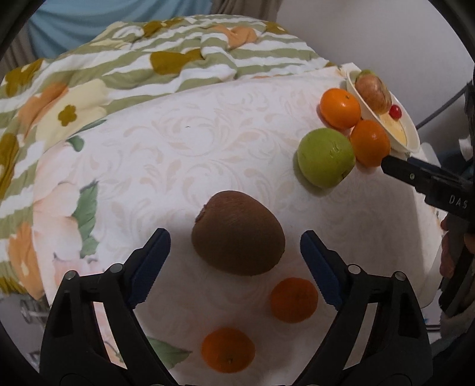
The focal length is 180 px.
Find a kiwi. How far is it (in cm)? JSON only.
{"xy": [238, 236], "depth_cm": 10.2}
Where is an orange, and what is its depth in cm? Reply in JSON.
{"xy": [294, 298], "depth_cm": 10.0}
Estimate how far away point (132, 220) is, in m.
0.13
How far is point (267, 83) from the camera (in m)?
0.22
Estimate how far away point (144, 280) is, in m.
0.07
